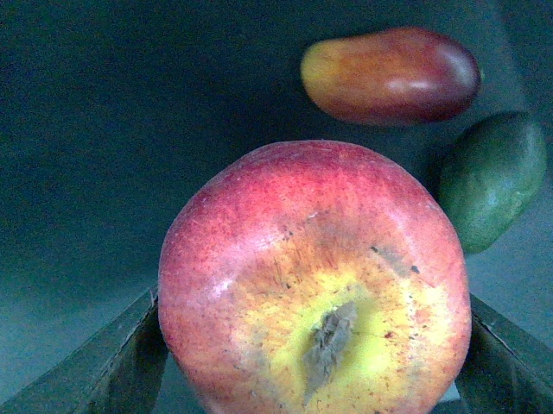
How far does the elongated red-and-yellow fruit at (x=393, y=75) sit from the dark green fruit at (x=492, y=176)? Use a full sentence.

The straight-line distance between the dark green fruit at (x=492, y=176) and the elongated red-and-yellow fruit at (x=393, y=75) is 8.9 cm.

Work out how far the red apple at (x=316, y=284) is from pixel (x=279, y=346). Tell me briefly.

The red apple at (x=316, y=284) and pixel (x=279, y=346) are 1.4 cm apart.

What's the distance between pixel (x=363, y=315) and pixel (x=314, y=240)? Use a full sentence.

Taking depth into account, pixel (x=363, y=315) and pixel (x=314, y=240) are 1.8 cm apart.

